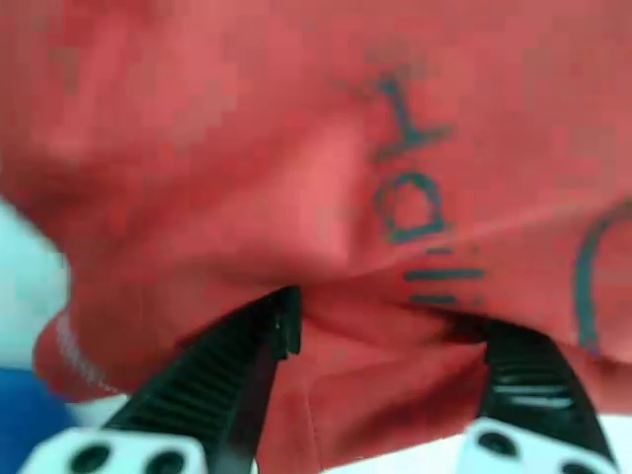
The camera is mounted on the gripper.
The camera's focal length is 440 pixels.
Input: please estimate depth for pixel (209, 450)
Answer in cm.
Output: 7.9 centimeters
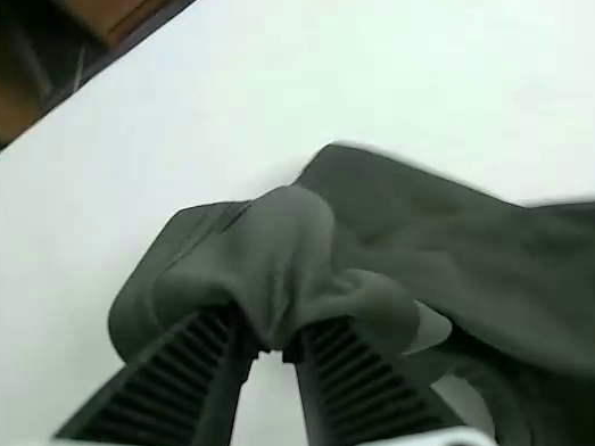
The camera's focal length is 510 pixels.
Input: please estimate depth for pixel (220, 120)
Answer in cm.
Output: 34.5 centimeters
